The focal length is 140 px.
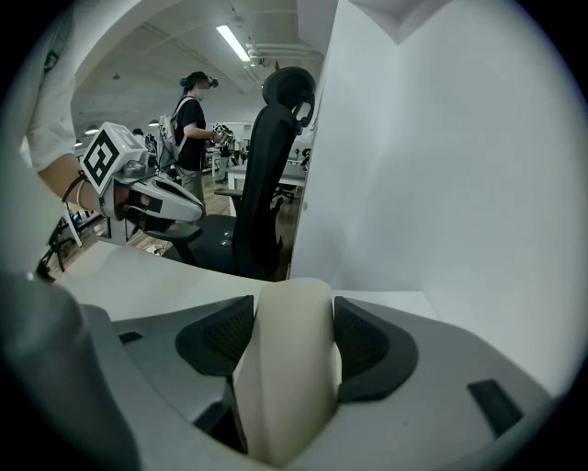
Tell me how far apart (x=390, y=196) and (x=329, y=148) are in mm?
196

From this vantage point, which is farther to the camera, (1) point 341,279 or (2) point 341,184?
(1) point 341,279

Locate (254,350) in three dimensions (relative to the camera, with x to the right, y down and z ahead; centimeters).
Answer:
(-3.0, 8.7, 8.2)

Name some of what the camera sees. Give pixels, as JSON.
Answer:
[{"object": "person", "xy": [193, 120]}]

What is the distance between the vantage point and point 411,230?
21.0 centimetres

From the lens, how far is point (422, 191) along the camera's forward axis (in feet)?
0.612

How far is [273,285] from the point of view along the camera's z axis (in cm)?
9.6

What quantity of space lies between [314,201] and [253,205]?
18.2 cm

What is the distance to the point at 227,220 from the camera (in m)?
0.844

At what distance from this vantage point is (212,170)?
3377 mm

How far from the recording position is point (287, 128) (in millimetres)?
314

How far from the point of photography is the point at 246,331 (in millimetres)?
80

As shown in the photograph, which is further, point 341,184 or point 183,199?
point 341,184

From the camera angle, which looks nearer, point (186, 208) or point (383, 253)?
point (186, 208)

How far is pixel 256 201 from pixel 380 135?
395 mm

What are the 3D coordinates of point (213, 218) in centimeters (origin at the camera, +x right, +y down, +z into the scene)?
(-53.3, -9.2, 83.6)

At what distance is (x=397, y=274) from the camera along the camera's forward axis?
22.9 centimetres

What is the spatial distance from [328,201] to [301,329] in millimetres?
371
